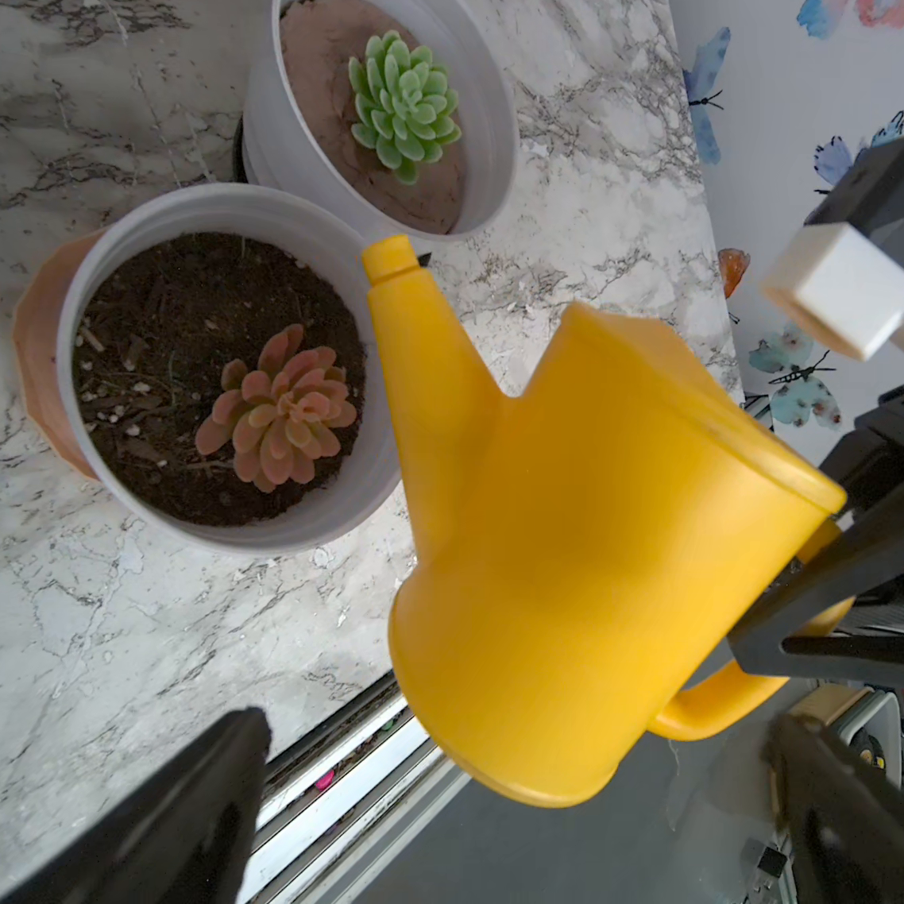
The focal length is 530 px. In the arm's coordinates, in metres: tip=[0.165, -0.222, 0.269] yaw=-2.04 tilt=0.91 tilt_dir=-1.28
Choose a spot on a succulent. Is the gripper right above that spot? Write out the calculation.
Succulent: at (407, 104)
Spot straight below the gripper: (184, 582)
Gap right in the image ~ 0.056 m
Gap up in the image ~ 0.215 m
Image right, in the arm's axes = (cos(yaw), sin(yaw)) = (cos(-2.04), sin(-2.04)) = (-0.452, -0.892)
Image up, in the arm's axes = (-sin(yaw), cos(yaw)) = (0.892, -0.452)
Move = gap right * image right + gap up * image up = 0.056 * (-0.452, -0.892) + 0.215 * (0.892, -0.452) = (0.166, -0.147) m
Target = tip + move = (0.165, -0.222) + (0.166, -0.147) = (0.331, -0.369) m
Distance to move = sqrt(0.166**2 + (-0.147)**2) = 0.222 m
Lined up (within 0.02 m)? 0.222 >= 0.02, so no
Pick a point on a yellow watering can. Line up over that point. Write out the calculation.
Yellow watering can: at (623, 588)
Spot straight below the gripper: (184, 582)
Gap right in the image ~ 0.046 m
Gap up in the image ~ 0.019 m
Image right, in the arm's axes = (cos(yaw), sin(yaw)) = (cos(-2.04), sin(-2.04)) = (-0.452, -0.892)
Image up, in the arm's axes = (-sin(yaw), cos(yaw)) = (0.892, -0.452)
Move = gap right * image right + gap up * image up = 0.046 * (-0.452, -0.892) + 0.019 * (0.892, -0.452) = (-0.004, -0.050) m
Target = tip + move = (0.165, -0.222) + (-0.004, -0.050) = (0.161, -0.272) m
Distance to move = sqrt((-0.004)**2 + (-0.050)**2) = 0.050 m
Lined up already (within 0.02 m)? 0.050 >= 0.02, so no
